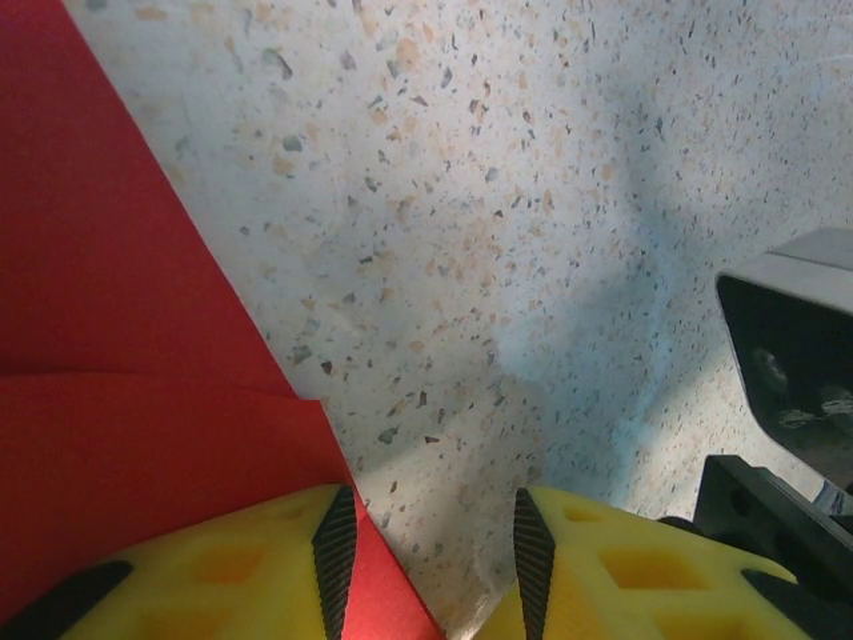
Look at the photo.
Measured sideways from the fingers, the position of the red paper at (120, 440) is 4.0 cm left.
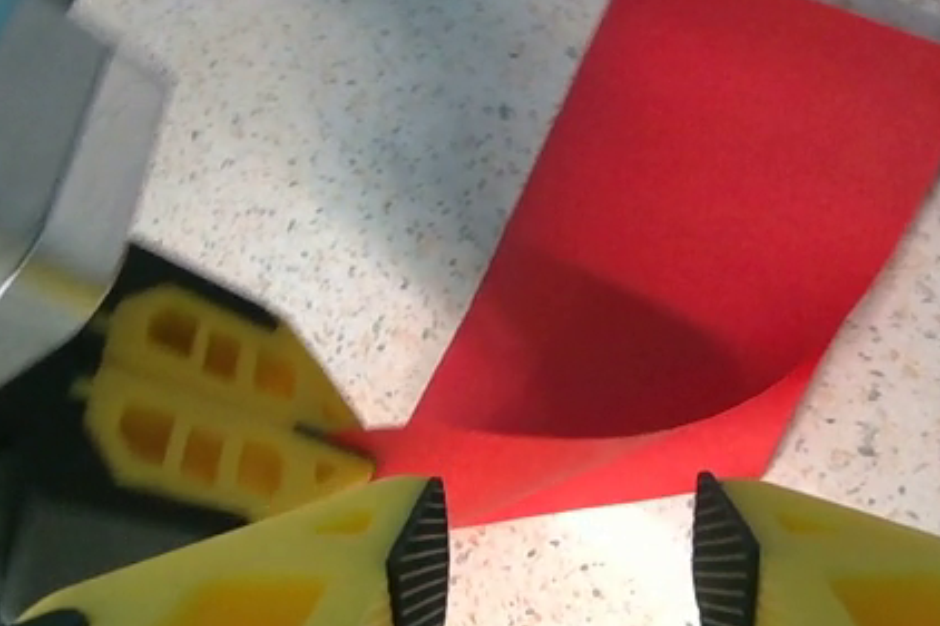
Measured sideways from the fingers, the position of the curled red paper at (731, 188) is 3.9 cm right.
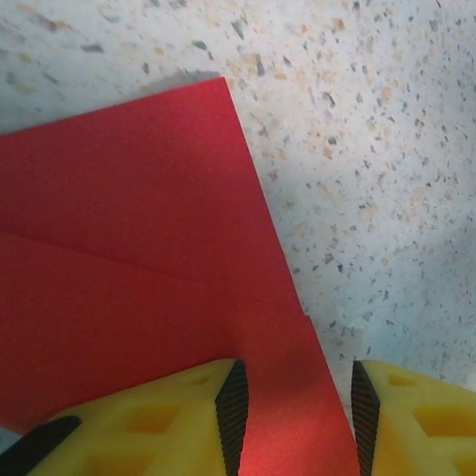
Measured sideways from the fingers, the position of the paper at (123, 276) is 3.4 cm left.
